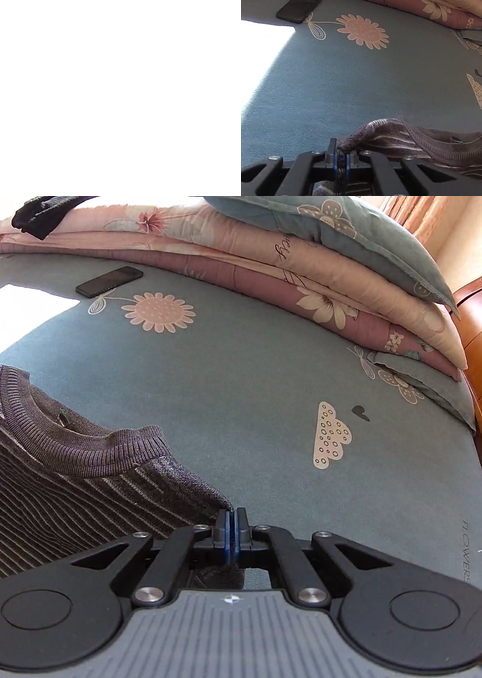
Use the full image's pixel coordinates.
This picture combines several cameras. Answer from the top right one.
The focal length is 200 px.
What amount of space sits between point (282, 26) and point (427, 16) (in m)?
0.557

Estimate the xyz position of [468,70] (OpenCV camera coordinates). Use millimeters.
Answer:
(370, -94, 600)

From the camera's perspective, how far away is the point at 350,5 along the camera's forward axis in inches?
22.47

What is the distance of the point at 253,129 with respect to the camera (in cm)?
26.8

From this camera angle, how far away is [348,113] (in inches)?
13.65

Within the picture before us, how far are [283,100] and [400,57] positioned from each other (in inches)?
12.42

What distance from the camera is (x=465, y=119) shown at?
454 millimetres

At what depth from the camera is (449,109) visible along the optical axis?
452 millimetres

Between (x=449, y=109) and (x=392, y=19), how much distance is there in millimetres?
340

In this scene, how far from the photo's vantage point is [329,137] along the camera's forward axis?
1.011 feet

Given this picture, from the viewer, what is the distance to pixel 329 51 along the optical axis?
16.46 inches

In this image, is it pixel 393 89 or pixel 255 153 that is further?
pixel 393 89

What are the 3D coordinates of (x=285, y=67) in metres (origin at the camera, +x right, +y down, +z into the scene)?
(-0.145, -0.059, 0.354)

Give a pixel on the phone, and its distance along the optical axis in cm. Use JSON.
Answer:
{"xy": [300, 6], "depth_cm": 47.9}

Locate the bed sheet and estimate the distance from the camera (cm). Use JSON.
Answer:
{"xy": [318, 82], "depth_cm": 36.1}

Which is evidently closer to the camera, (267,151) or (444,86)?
(267,151)

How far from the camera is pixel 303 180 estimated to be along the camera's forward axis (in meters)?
0.075

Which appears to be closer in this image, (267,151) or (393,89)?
(267,151)

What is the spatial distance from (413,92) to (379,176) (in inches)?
14.95
